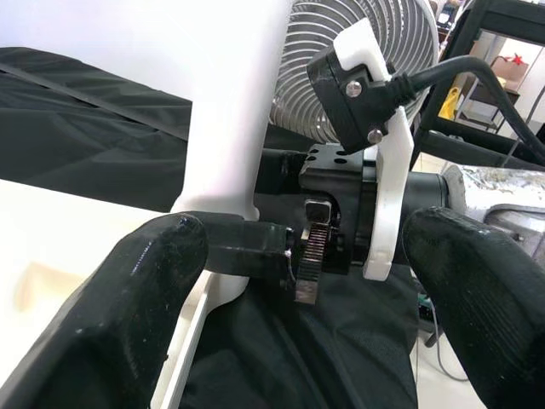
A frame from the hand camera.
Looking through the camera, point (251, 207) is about 182 mm away.
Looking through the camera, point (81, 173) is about 276 mm away.
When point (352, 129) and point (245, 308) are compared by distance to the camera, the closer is point (352, 129).
